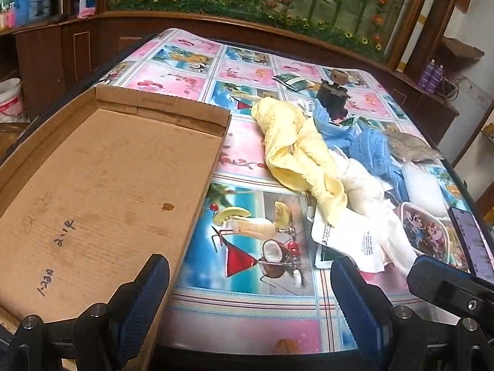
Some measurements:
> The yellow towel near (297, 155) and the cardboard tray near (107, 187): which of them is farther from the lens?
Looks like the yellow towel.
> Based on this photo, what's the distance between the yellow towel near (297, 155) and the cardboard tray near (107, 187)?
Close to 20.2cm.
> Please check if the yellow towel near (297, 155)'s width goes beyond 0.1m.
nope
